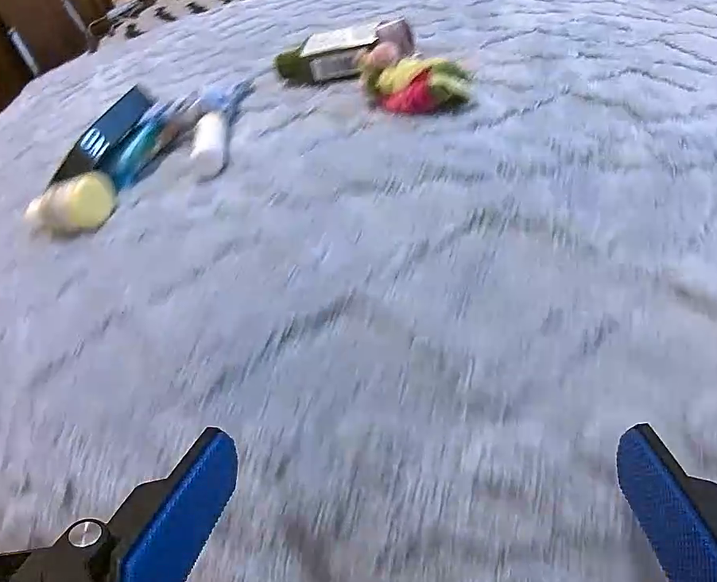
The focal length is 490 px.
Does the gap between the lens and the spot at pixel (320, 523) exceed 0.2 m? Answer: No.
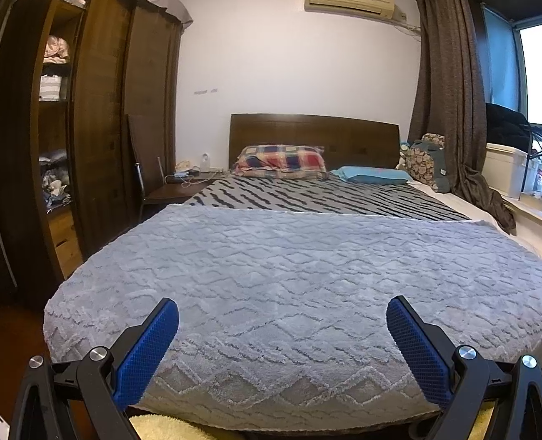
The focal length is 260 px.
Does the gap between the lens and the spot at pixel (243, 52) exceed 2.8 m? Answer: No.
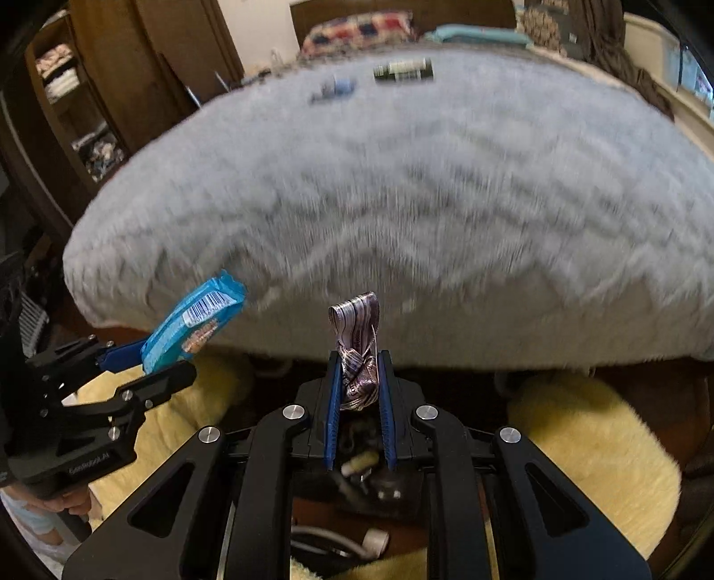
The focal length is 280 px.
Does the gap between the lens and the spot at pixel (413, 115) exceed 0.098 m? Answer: Yes.
